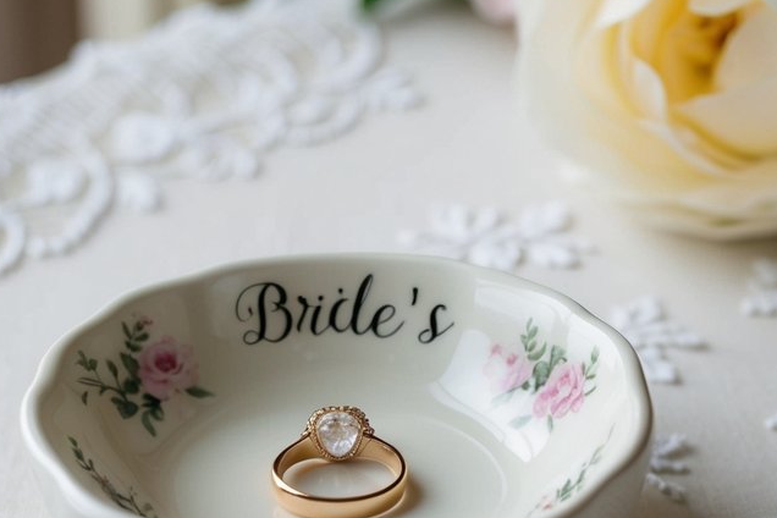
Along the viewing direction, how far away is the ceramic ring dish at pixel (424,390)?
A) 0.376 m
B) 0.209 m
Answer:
A
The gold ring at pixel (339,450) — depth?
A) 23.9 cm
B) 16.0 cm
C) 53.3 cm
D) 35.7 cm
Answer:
D
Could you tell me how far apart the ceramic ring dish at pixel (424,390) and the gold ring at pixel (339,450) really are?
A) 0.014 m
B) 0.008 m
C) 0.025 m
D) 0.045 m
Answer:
C
